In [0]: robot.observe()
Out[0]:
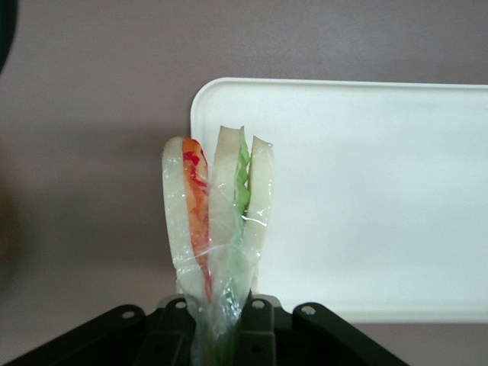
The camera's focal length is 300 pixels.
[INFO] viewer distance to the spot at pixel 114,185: 0.303 m
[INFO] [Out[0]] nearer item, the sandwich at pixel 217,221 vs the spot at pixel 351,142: The sandwich at pixel 217,221
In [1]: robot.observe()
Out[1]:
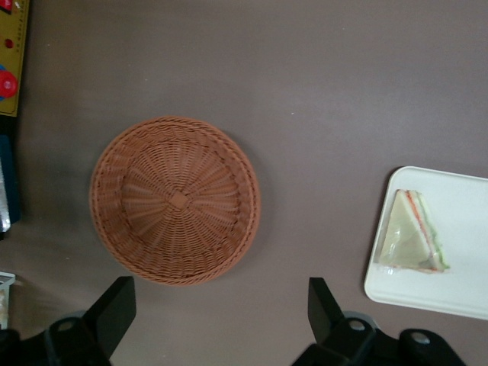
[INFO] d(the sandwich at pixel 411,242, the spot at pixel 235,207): 0.332 m
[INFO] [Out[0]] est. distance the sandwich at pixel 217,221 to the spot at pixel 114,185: 0.208 m
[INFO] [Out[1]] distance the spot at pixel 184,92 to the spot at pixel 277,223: 0.292 m
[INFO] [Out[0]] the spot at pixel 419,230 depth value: 0.322 m
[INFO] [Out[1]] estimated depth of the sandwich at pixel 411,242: 0.546 m
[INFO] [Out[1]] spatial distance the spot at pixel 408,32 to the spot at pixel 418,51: 0.036 m
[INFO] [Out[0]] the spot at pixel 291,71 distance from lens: 0.273 m
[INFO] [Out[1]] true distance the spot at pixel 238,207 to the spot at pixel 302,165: 0.139 m
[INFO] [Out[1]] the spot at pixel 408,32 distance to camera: 0.500 m
